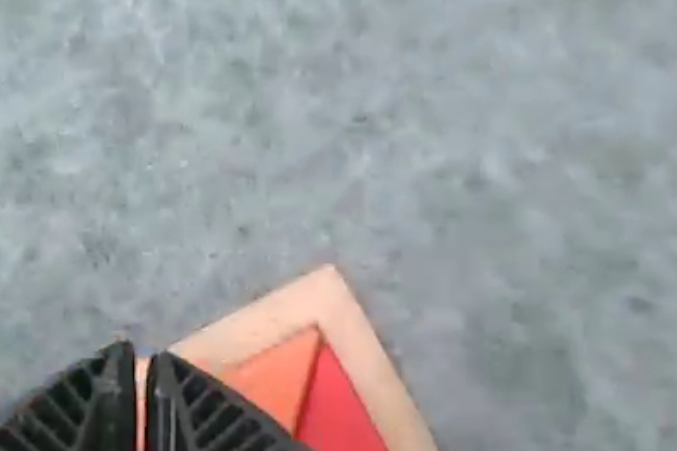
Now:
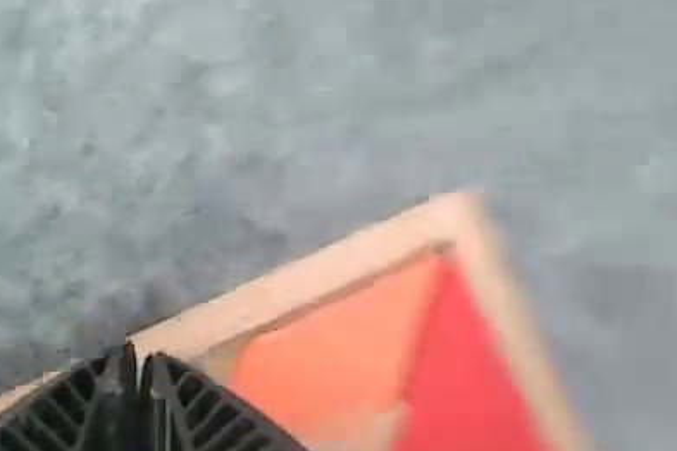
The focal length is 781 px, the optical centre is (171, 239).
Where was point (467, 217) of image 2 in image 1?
[341, 296]
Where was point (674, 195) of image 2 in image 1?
[571, 251]
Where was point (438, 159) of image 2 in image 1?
[314, 227]
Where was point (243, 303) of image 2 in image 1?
hidden
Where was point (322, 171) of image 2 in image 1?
[187, 249]
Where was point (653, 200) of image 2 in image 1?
[549, 258]
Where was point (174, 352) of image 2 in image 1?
out of view
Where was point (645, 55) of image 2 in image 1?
[536, 100]
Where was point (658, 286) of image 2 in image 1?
[557, 352]
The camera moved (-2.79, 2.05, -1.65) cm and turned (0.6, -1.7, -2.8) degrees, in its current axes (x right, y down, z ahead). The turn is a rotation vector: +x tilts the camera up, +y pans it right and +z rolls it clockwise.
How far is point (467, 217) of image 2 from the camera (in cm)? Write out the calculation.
Match in image 1: (341, 296)
Lens distortion: small
With the camera's turn undone = (341, 296) rotated by (-0.6, 1.7, 2.8) degrees = (362, 314)
Disparity in x = 362 - 467 = -105 px
Pixels from centre = 362 - 171 = 191 px
Depth = (focal length · move right - pixels from centre · move ahead) / disparity = (781 · (-2.79) - 191 · (-1.65)) / (-105) = (-2178.99 - (-315.15)) / (-105) = -1863.84 / (-105) = 17.8 cm
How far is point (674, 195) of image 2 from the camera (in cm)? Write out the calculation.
Match in image 1: (571, 251)
Lens distortion: small
With the camera's turn undone = (571, 251) rotated by (-0.6, 1.7, 2.8) degrees = (600, 280)
Disparity in y = 280 - 195 = 85 px
Pixels from centre = 280 - 239 = 41 px
Depth = (focal length · move down - pixels from centre · move ahead) / disparity = (781 · 2.05 - 41 · (-1.65)) / 85 = (1601.05 - (-67.65)) / 85 = 1668.7 / 85 = 19.6 cm
